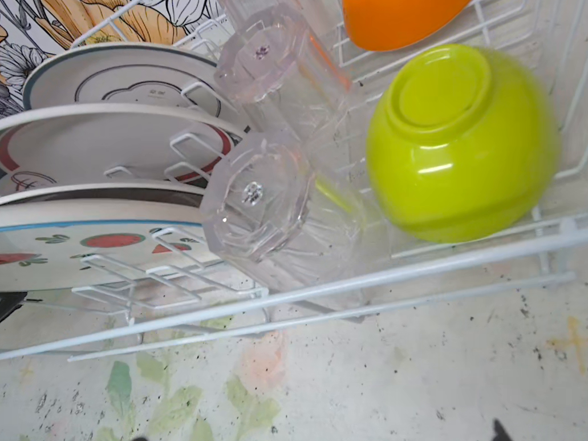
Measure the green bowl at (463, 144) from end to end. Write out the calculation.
Actual size ≈ 8.9 cm
Edges: (433, 49), (486, 235)
Size in pixels = sqrt((486 - 433)^2 + (235 - 49)^2) = 193 px
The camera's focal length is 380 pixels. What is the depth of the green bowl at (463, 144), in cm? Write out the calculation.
Distance from the camera = focal length * actual size / size in pixels = 380 * 8.9 / 193 = 17.5 cm
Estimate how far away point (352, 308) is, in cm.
26.5
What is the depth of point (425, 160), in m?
0.177
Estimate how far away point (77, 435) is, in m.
0.358
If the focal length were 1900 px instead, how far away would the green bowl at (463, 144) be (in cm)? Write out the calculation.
Distance from the camera = focal length * actual size / size in pixels = 1900 * 8.9 / 193 = 87.6 cm
